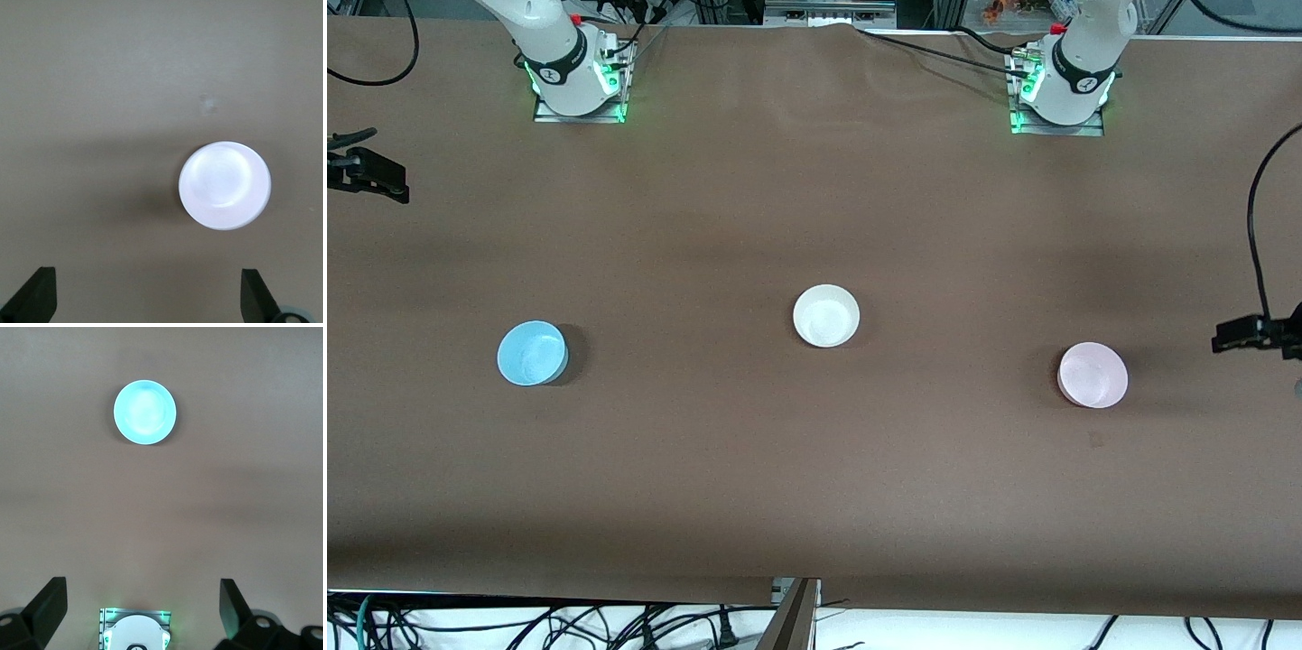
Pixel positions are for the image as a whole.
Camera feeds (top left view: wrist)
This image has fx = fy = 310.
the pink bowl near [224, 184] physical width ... 13.3 centimetres
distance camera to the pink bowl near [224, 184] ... 45.7 centimetres
